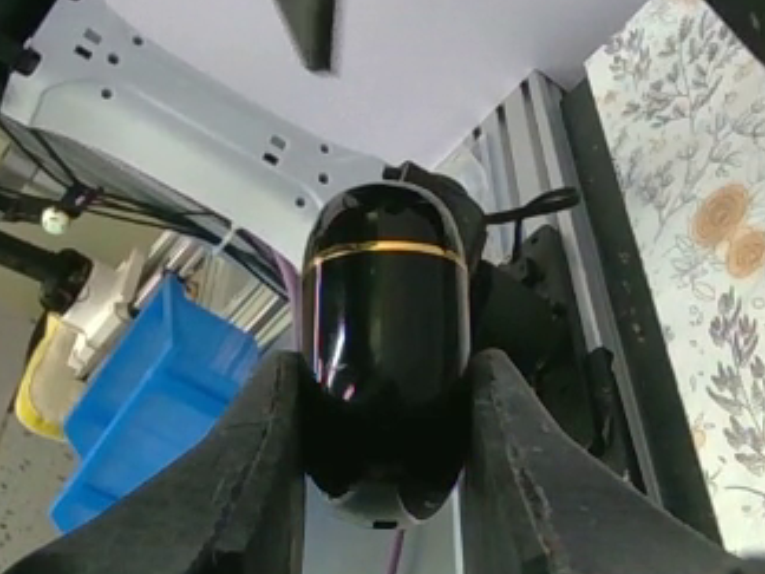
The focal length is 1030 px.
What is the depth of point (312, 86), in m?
0.865
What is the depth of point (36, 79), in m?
0.482
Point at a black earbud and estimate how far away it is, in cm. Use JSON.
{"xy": [381, 315], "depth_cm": 12.5}
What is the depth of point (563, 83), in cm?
86.2
